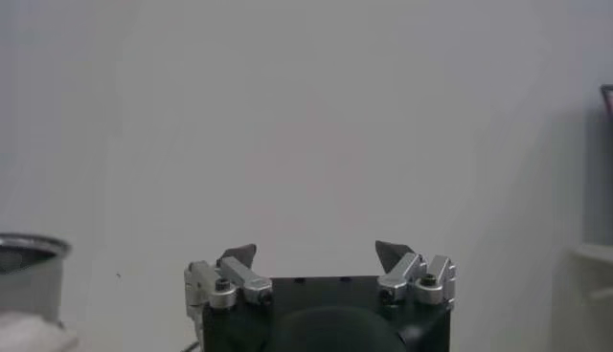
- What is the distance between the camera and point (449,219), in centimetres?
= 51.0
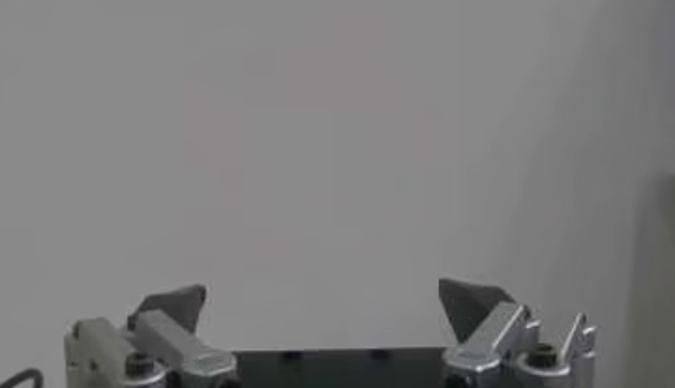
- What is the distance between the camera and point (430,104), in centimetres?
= 56.9
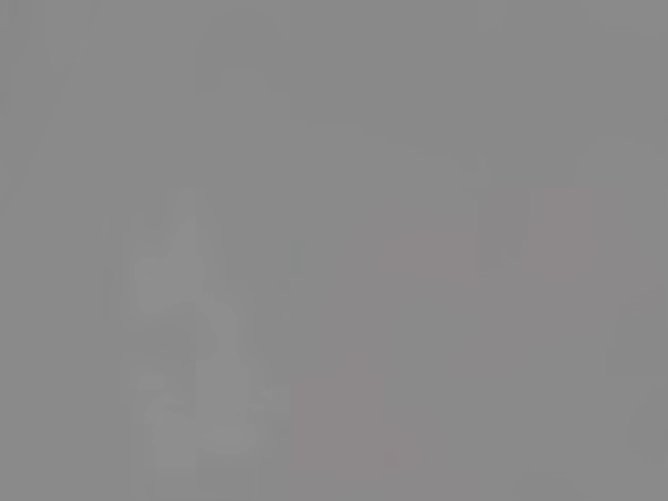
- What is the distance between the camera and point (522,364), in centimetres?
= 54.9
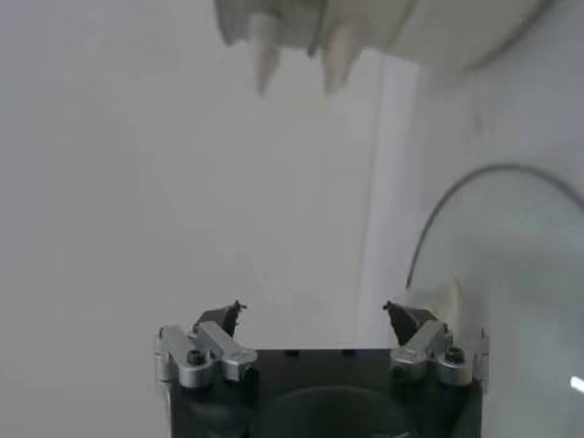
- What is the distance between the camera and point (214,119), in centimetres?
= 60.5
